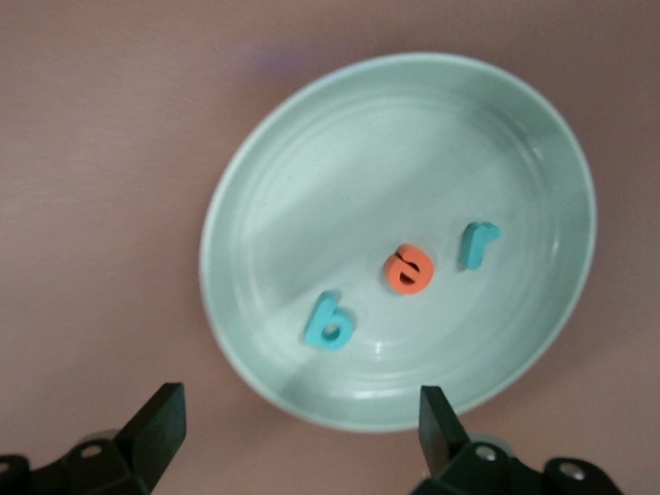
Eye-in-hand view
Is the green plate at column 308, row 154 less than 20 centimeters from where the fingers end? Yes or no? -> yes
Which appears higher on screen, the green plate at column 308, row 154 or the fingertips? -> the green plate at column 308, row 154
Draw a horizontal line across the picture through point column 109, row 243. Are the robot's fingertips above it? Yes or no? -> no
